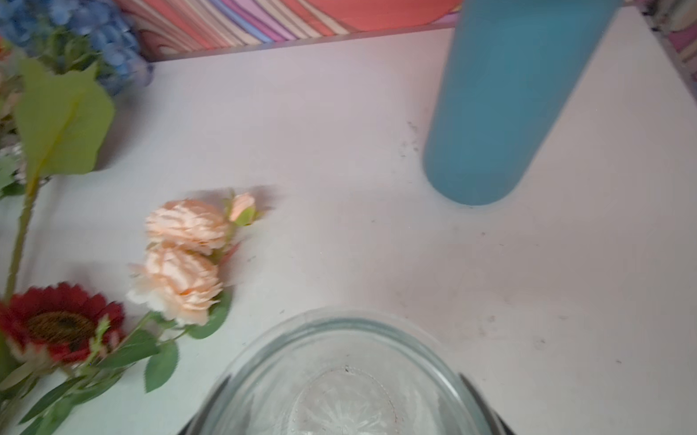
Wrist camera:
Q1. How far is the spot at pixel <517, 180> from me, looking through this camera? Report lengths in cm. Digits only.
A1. 27.3

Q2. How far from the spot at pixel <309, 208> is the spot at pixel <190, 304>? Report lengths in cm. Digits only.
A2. 14.1

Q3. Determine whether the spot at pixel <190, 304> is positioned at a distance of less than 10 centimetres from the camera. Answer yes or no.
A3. No

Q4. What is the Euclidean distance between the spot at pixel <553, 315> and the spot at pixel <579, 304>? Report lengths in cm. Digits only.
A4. 2.5

